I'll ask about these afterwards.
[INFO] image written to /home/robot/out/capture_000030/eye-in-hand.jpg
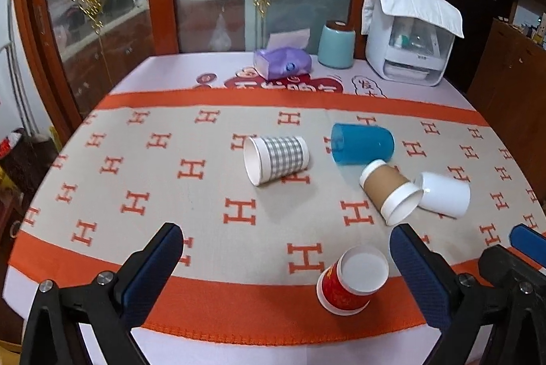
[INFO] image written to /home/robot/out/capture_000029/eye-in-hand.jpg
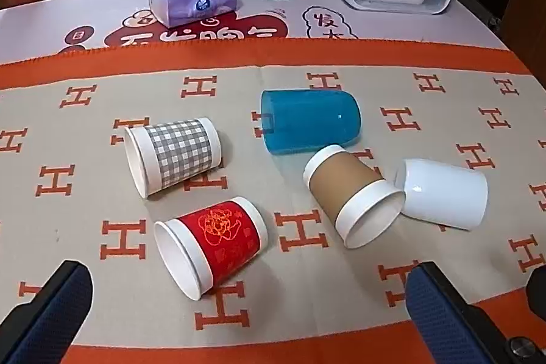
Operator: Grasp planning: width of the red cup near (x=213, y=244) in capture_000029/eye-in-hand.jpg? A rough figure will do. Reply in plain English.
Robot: That'd be about 60mm.
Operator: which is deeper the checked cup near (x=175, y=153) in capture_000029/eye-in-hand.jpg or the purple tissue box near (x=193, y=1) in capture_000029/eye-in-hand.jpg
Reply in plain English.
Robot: The purple tissue box, by depth.
